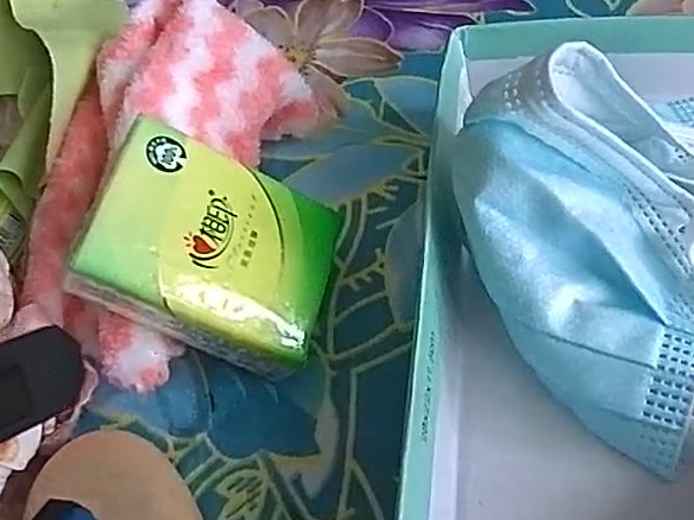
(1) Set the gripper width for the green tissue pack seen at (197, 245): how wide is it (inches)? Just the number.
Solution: 2.4
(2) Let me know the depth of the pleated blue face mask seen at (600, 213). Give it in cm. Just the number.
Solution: 16.2
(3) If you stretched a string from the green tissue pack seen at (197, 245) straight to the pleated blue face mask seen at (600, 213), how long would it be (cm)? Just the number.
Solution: 9.6
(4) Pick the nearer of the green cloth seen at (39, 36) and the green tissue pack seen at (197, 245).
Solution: green tissue pack
